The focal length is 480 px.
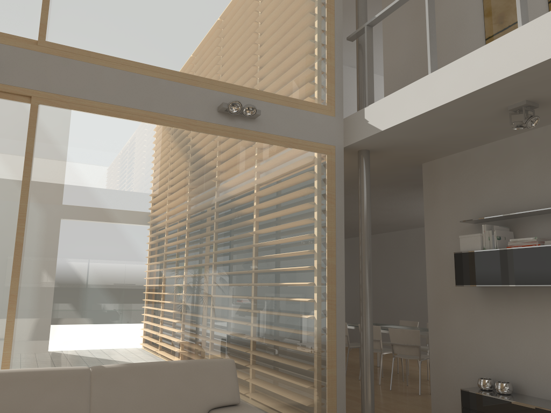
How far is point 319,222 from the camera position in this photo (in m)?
4.49

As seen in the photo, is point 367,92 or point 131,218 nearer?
point 131,218

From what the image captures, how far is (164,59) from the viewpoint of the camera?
4.00 metres

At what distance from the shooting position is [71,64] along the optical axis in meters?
3.64

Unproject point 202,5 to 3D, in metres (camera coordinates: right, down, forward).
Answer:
(-0.65, -1.79, 4.25)

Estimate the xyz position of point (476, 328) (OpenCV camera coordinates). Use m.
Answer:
(1.88, 1.15, 4.47)

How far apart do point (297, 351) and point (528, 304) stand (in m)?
2.01

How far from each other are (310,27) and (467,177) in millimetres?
2165

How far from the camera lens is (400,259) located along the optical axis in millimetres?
10887

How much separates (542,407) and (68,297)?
3.56 meters

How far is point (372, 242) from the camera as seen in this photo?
11.8 m

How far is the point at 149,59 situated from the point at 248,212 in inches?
59.6

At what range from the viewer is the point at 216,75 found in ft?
13.8

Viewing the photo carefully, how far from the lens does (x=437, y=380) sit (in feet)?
15.8

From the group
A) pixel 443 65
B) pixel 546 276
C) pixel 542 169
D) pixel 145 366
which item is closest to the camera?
pixel 145 366

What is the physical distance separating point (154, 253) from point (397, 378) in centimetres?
507

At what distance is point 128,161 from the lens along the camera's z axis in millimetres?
3736

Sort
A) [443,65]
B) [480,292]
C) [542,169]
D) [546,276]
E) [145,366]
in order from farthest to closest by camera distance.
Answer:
[443,65] > [480,292] > [542,169] > [546,276] > [145,366]

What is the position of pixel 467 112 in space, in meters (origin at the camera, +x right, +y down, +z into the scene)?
(1.52, -0.75, 3.78)

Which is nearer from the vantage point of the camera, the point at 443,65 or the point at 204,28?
the point at 204,28

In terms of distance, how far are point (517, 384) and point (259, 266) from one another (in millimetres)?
2405

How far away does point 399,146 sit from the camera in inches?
184

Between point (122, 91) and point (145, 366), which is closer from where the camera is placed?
point (145, 366)
